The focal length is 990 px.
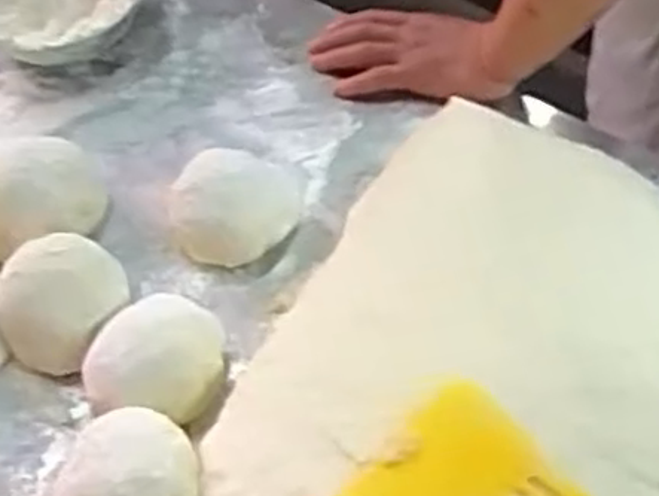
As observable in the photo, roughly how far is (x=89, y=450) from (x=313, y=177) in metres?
0.308

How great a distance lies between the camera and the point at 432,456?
0.570 metres

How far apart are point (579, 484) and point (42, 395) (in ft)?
1.177

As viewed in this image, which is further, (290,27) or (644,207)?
(290,27)

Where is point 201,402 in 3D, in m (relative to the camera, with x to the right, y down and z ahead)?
(-0.086, 0.103, 0.661)

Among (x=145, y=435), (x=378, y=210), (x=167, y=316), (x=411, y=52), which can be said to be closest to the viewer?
(x=145, y=435)

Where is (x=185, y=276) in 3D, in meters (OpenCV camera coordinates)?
(-0.110, 0.022, 0.751)

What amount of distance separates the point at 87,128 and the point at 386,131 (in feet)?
0.845

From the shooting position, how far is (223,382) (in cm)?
67.6

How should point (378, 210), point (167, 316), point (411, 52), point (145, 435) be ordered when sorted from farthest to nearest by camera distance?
point (411, 52) > point (378, 210) > point (167, 316) > point (145, 435)

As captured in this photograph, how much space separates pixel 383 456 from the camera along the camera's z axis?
1.887 ft

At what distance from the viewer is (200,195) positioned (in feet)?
2.459

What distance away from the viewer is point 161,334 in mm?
650

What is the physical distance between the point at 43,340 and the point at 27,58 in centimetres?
31.2

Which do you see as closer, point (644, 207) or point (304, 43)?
point (644, 207)

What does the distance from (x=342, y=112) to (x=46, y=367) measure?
0.342 metres

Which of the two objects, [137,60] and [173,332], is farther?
[137,60]

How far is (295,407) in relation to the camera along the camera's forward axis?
2.054ft

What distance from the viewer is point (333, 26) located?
2.964 feet

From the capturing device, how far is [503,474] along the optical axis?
0.562m

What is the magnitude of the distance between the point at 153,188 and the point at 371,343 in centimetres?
24.4

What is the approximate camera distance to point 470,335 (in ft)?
2.083

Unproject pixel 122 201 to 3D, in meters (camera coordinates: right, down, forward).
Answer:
(-0.169, -0.038, 0.802)
